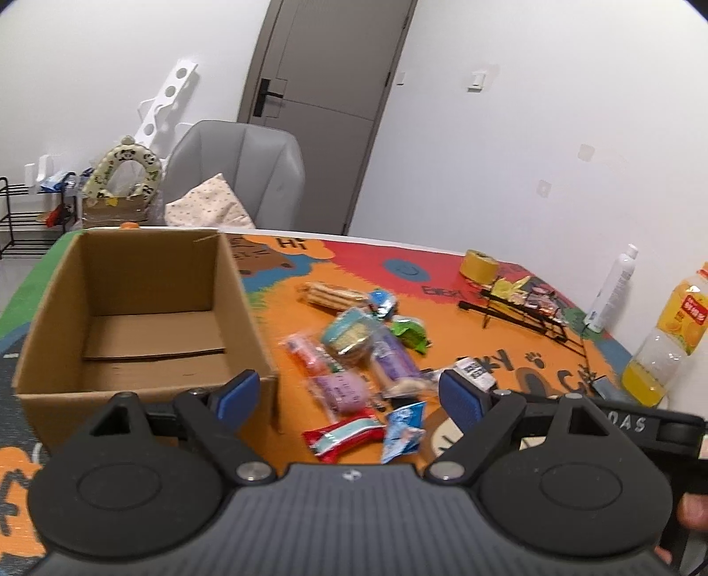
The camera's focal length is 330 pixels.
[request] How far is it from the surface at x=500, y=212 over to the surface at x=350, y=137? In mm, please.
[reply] 1224 millimetres
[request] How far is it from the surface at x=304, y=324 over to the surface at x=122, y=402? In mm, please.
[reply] 310 millimetres
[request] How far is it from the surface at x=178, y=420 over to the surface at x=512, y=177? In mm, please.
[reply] 1226 millimetres
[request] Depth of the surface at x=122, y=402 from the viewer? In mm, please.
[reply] 81 millimetres
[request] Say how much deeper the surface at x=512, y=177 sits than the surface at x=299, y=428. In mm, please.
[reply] 767 millimetres
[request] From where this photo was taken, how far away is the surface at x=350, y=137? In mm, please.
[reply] 1927 millimetres
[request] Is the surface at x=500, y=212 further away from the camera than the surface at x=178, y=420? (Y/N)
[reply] Y
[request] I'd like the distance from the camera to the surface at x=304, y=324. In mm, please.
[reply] 390 millimetres
